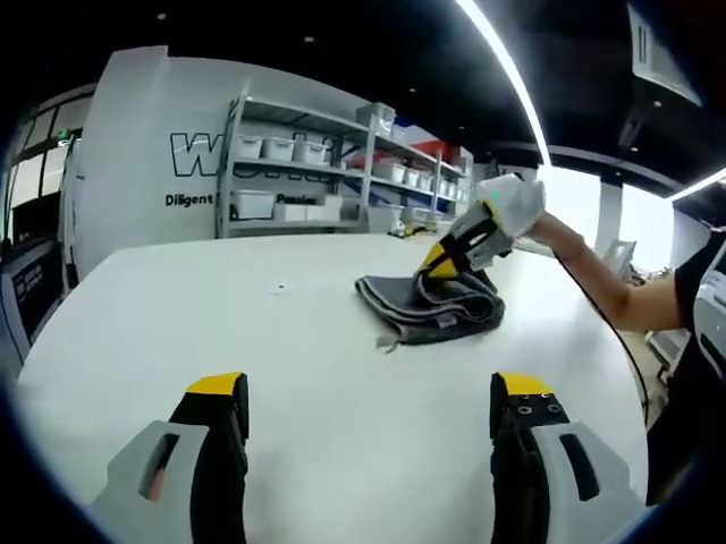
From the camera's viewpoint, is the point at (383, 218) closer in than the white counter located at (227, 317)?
No.
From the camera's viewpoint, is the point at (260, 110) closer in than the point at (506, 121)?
Yes.
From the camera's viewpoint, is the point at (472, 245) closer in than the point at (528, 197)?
No.
